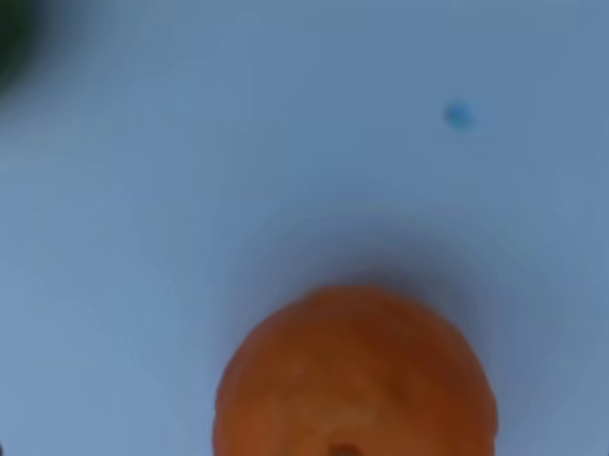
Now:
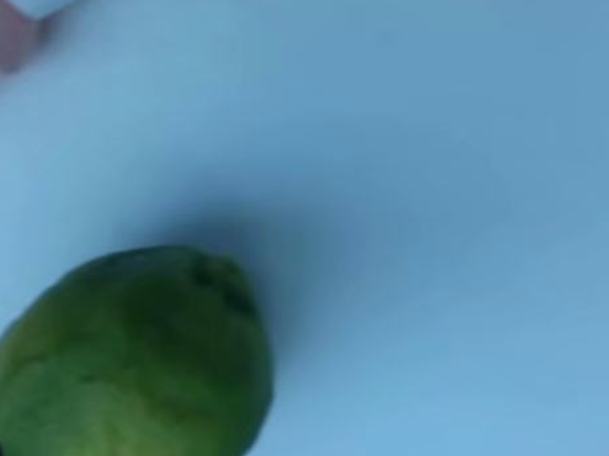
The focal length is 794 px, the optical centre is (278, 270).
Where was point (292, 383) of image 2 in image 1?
[97, 94]
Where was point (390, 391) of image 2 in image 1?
[190, 115]
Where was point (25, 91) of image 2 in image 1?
out of view
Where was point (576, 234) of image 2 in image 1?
out of view
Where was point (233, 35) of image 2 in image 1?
out of view
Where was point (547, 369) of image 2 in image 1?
[339, 110]
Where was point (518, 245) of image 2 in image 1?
out of view
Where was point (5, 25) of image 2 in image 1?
out of view
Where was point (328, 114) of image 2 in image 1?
out of view
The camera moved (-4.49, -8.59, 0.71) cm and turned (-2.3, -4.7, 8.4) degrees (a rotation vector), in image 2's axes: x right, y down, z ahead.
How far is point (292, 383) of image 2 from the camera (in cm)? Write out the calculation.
Same point in image 1: (97, 94)
Lens distortion: small
Without the rotation = (97, 94) rotated by (2.3, 4.7, -8.4) degrees = (137, 87)
Disparity in y = 87 − 383 = -296 px
Pixels from centre = 87 − 270 = -183 px
Depth = (focal length × move down − pixels from centre × move ahead) / disparity = (794 × (-8.59) − (-183) × 0.71) / (-296) = (-6820.46 − (-129.93)) / (-296) = -6690.53 / (-296) = 22.6 cm
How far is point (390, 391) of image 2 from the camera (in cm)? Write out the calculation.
Same point in image 1: (190, 115)
Lens distortion: small
Without the rotation = (190, 115) rotated by (2.3, 4.7, -8.4) degrees = (231, 93)
Disparity in y = 93 − 391 = -298 px
Pixels from centre = 93 − 270 = -177 px
Depth = (focal length × move down − pixels from centre × move ahead) / disparity = (794 × (-8.59) − (-177) × 0.71) / (-298) = (-6820.46 − (-125.67)) / (-298) = -6694.79 / (-298) = 22.5 cm
